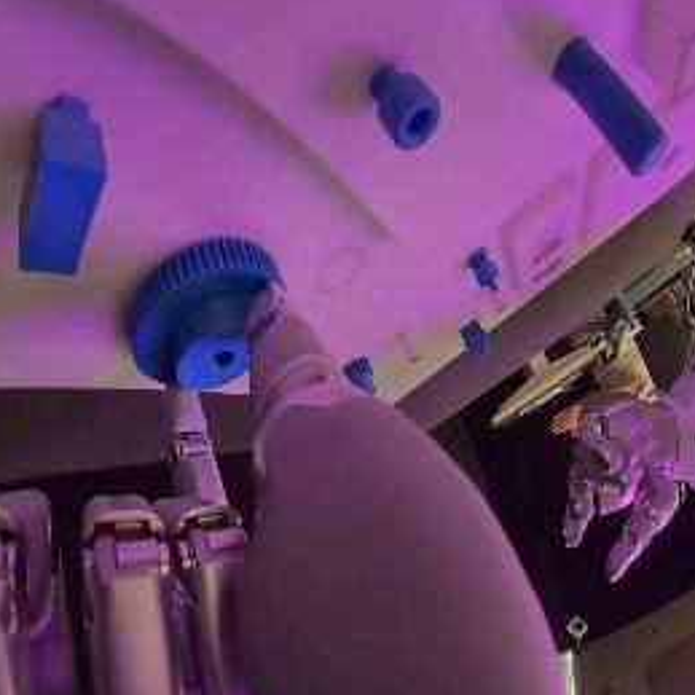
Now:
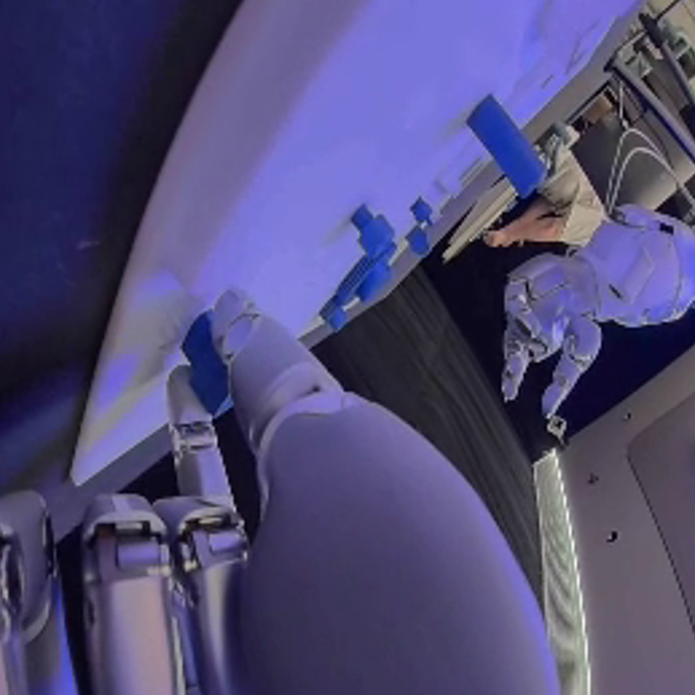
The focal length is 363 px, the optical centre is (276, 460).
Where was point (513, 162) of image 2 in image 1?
[619, 111]
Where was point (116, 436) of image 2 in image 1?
out of view
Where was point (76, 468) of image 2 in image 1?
out of view
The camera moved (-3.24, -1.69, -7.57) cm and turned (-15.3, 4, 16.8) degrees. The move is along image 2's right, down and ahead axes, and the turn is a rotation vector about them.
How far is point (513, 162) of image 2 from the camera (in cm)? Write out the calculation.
In image 1: (619, 111)
Lens distortion: too large to triangulate
Estimated depth ≈ 11.0 cm
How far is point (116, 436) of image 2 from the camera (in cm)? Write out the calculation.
In image 1: out of view, so can't triangulate
Estimated depth ≈ 15.6 cm
